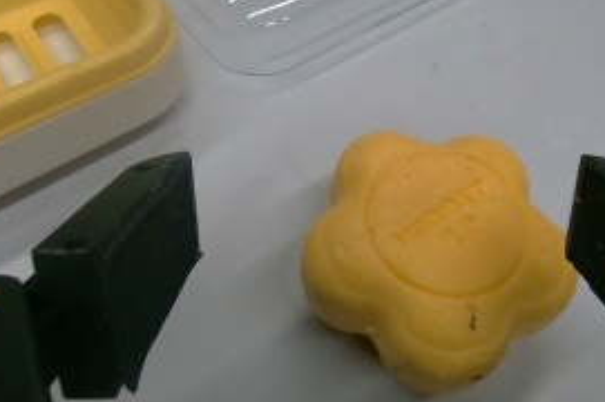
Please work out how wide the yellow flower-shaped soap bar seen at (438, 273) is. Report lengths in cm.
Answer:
Somewhere near 5.6 centimetres.
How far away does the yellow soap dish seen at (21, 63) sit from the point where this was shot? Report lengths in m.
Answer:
0.168 metres, roughly.
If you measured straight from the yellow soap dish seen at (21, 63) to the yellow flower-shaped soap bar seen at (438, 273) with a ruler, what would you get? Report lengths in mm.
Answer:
Roughly 157 millimetres.
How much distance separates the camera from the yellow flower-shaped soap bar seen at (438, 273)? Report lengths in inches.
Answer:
Looks like 4.0 inches.
